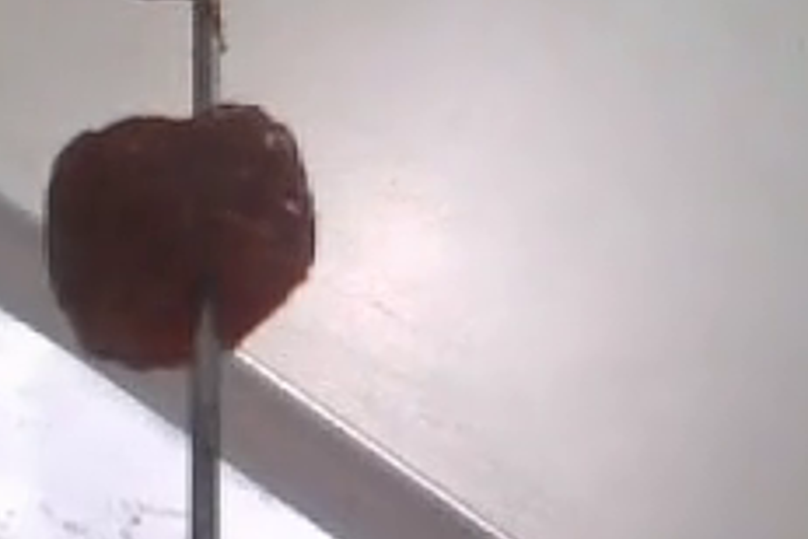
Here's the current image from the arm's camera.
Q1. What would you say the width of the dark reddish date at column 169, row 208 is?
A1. Approx. 2.1 cm

